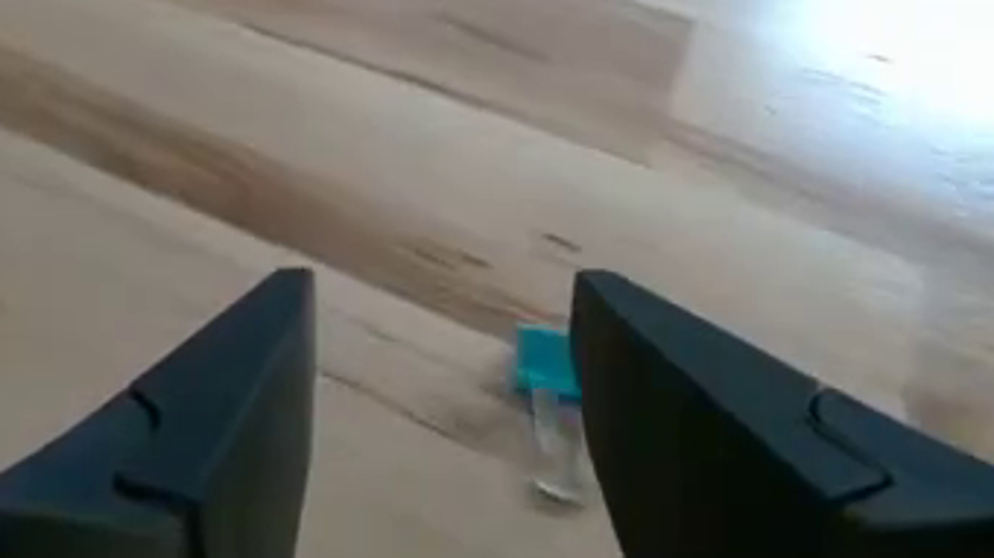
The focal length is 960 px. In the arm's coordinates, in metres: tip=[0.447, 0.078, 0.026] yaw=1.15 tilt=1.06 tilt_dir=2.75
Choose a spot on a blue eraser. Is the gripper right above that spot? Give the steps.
Blue eraser: at (545, 372)
Where the gripper would land: (453, 439)
Gap right in the image ~ 0.014 m
Gap up in the image ~ 0.011 m
Image right, in the arm's axes = (cos(yaw), sin(yaw)) = (cos(1.15), sin(1.15)) = (0.408, 0.913)
Image up, in the arm's axes = (-sin(yaw), cos(yaw)) = (-0.913, 0.408)
Move = gap right * image right + gap up * image up = 0.014 * (0.408, 0.913) + 0.011 * (-0.913, 0.408) = (-0.004, 0.017) m
Target = tip + move = (0.447, 0.078) + (-0.004, 0.017) = (0.443, 0.095) m
Length of the move = sqrt((-0.004)**2 + 0.017**2) = 0.017 m
Lined up (within 0.02 m)? 0.017 < 0.02, so yes
